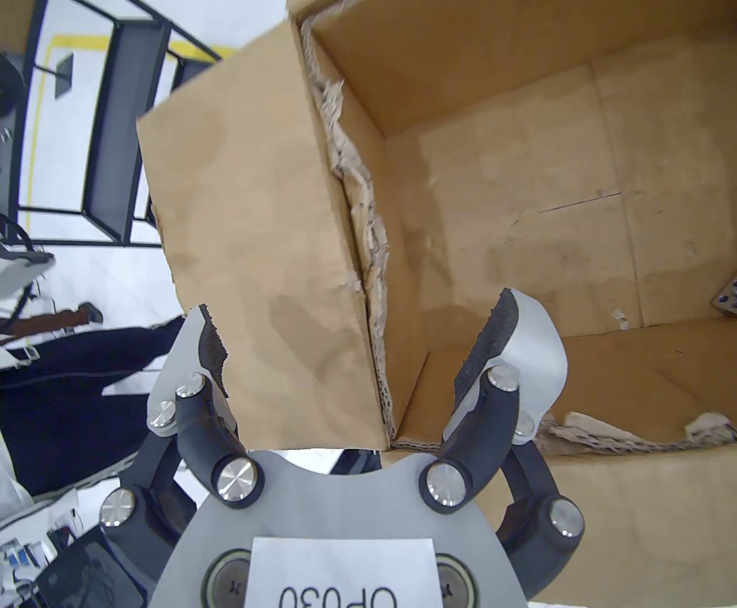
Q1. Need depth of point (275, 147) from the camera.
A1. 14.5 cm.

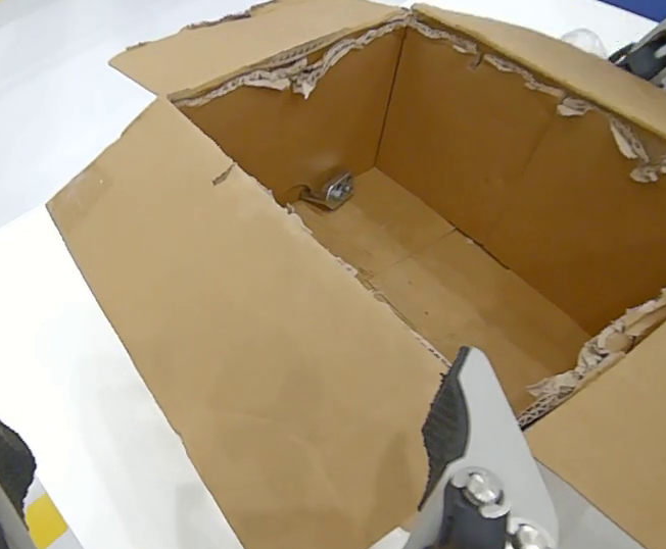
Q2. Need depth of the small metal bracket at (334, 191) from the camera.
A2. 51.4 cm.

